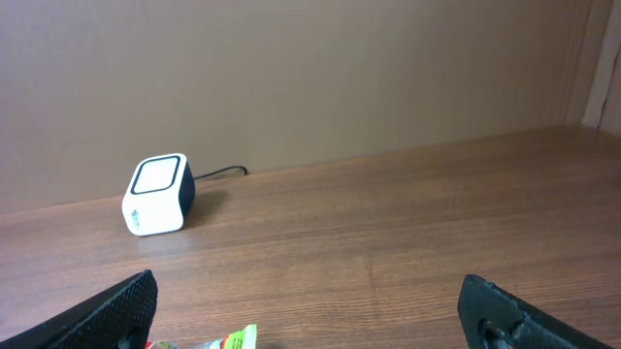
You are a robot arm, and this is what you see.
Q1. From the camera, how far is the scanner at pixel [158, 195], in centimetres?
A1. 47.0 cm

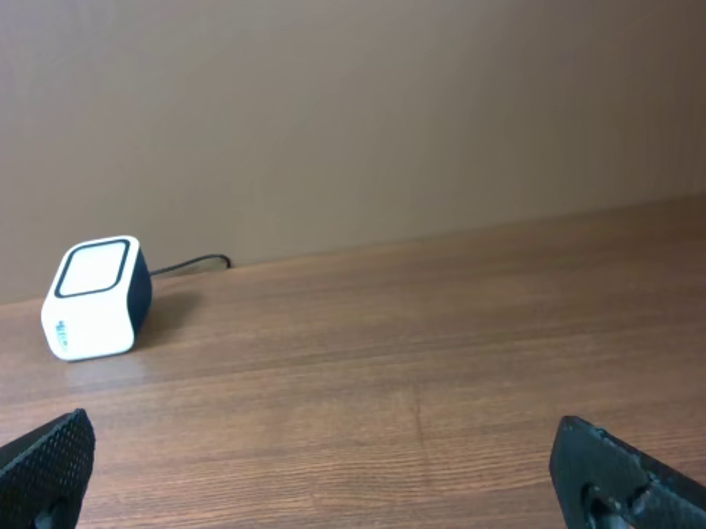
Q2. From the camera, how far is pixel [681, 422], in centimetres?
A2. 31.5 cm

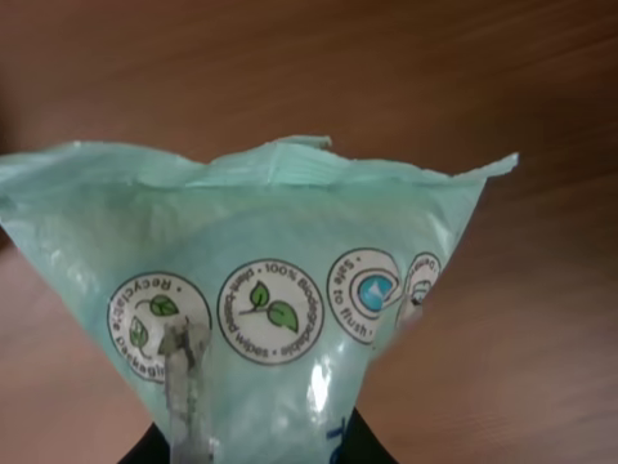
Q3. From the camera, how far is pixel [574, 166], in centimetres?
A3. 25.7 cm

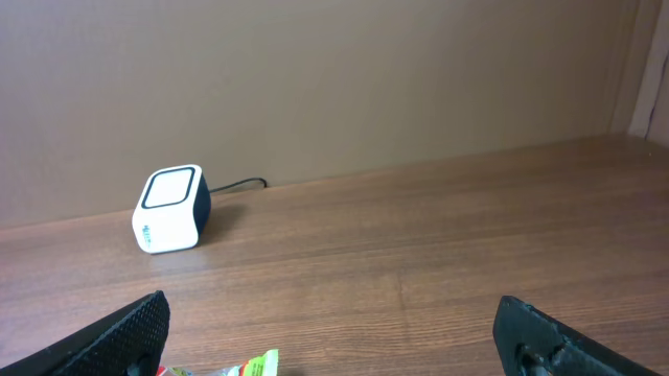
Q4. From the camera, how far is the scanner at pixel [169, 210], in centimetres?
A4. 47.0 cm

